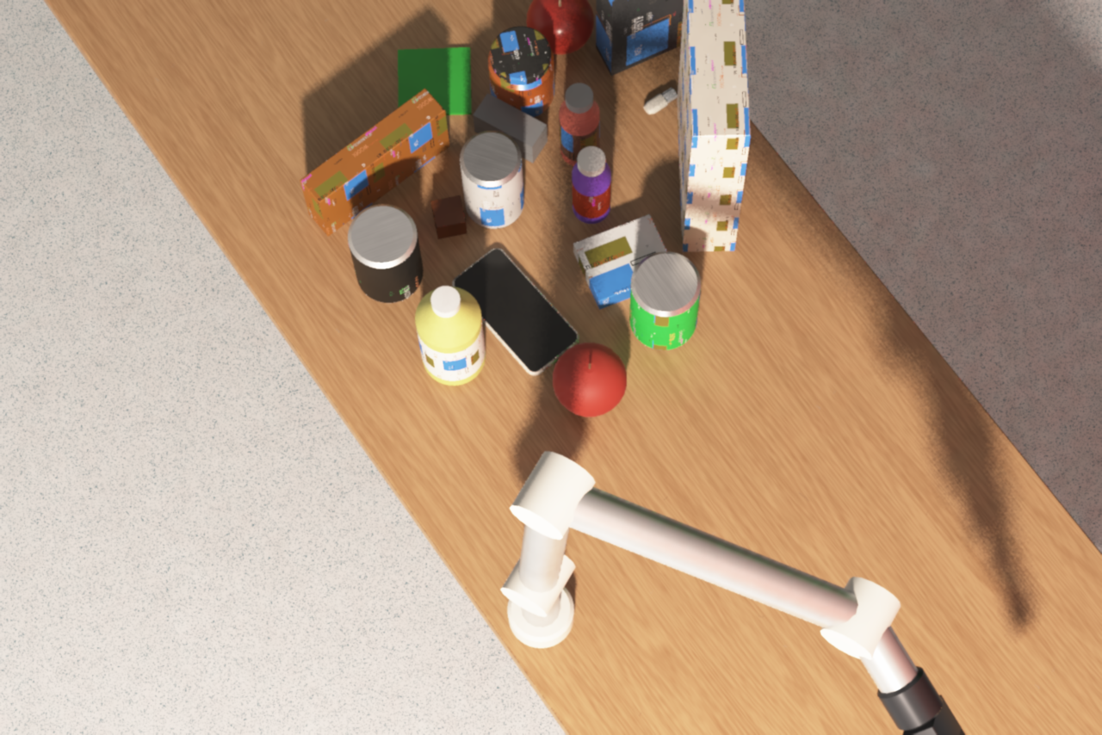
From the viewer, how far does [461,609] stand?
328.2cm

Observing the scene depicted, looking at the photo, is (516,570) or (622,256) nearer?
(516,570)

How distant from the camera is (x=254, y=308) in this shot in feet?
11.263

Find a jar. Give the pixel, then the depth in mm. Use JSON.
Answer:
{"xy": [522, 70], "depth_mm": 2714}

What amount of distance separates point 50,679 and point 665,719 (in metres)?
1.041

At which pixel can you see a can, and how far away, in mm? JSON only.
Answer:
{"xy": [492, 179], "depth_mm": 2644}

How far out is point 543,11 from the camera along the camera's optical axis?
2774mm

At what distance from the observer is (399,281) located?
2672 mm

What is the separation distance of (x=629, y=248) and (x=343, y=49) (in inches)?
16.37

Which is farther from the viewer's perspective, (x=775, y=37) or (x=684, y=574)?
(x=775, y=37)

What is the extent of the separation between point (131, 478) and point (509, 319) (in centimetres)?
85.0

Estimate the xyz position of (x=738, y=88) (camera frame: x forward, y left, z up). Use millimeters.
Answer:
(2482, -187, 279)

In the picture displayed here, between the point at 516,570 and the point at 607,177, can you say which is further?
the point at 607,177

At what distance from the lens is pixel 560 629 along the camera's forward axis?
2.565 m

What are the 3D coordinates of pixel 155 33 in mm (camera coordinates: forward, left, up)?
(2847, 454, 382)

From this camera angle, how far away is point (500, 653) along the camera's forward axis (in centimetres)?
326.1

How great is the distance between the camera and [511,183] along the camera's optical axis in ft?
8.726

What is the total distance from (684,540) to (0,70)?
5.743 feet

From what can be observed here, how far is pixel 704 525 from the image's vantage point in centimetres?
263.7
